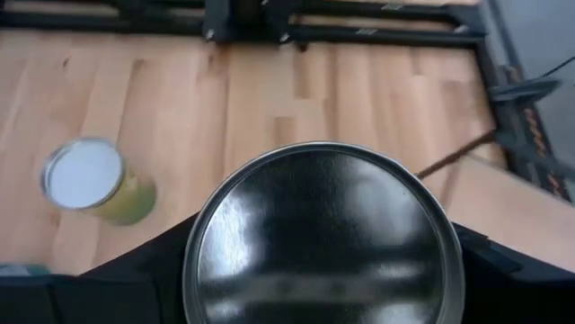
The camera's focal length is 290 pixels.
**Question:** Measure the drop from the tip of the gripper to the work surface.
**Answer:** The tips are 9.7 inches up.

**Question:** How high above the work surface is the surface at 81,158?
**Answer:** It's 3.8 inches up.

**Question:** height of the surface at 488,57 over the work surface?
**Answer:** Its height is 0.6 inches.

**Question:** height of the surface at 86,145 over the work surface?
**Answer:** It's 3.8 inches up.

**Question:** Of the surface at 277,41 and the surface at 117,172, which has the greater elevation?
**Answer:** It's the surface at 117,172.

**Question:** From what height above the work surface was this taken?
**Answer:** The camera is at 13.9 inches.

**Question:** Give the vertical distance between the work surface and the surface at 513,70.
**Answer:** It's 0.9 inches up.

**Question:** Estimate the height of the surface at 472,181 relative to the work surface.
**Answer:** Its height is 5.7 inches.

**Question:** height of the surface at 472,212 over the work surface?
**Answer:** It's 5.7 inches up.

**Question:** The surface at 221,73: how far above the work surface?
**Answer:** Its height is 0.0 inches.

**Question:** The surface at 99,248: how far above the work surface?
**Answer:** Its height is 0.0 inches.

